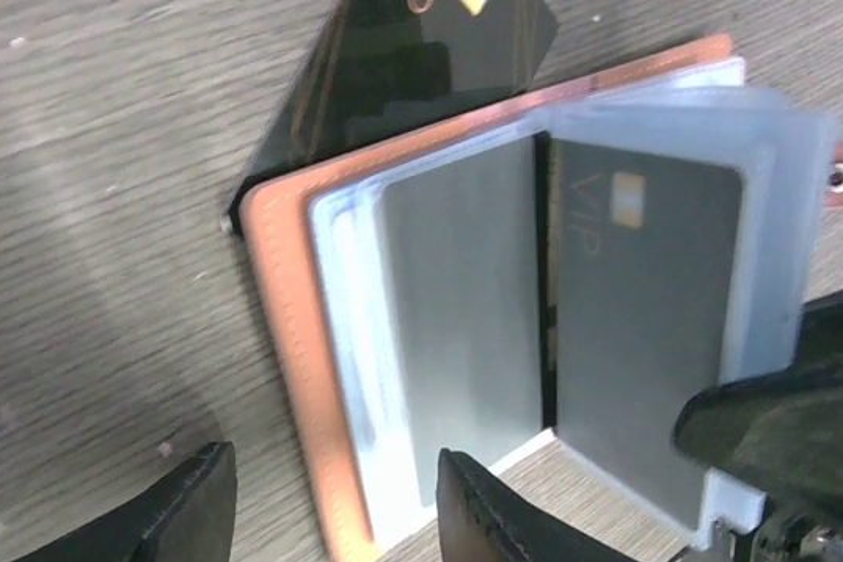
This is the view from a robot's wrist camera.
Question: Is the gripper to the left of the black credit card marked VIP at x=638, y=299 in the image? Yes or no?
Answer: yes

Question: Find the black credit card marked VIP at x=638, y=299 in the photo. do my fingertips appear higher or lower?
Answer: lower

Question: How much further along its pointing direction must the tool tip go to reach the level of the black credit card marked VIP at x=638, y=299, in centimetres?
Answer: 2.8

